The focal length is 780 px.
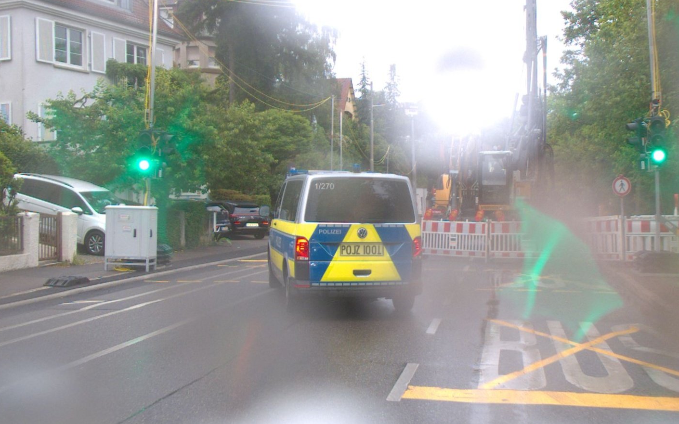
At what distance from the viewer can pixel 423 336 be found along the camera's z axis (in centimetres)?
928

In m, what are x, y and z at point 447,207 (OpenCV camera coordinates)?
(3.59, -0.15, 25.77)

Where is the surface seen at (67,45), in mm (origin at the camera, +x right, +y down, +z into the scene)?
(-10656, -6244, 31193)

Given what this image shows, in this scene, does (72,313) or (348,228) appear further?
(72,313)

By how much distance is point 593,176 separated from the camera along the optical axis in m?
45.2

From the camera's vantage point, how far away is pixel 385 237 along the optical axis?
10.2m

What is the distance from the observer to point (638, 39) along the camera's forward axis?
81.3 ft

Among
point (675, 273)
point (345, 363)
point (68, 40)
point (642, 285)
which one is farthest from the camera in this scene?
point (68, 40)

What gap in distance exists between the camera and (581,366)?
24.5 ft

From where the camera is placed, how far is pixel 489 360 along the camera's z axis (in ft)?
25.8

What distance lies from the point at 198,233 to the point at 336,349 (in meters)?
17.3

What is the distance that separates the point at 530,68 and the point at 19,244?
39942 millimetres

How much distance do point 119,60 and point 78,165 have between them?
992 cm

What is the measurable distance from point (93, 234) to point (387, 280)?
13.2m

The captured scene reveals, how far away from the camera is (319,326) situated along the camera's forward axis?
9.94 metres

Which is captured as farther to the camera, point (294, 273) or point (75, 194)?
point (75, 194)

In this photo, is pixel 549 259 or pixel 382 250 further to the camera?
pixel 549 259

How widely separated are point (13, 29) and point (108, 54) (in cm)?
438

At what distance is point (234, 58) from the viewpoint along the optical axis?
152 feet

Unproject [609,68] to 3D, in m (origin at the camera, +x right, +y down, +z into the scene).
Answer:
(9.45, -4.79, 26.60)

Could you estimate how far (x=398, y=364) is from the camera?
771cm

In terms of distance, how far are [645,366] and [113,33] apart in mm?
29877

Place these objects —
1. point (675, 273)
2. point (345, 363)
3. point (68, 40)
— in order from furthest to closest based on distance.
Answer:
point (68, 40), point (675, 273), point (345, 363)
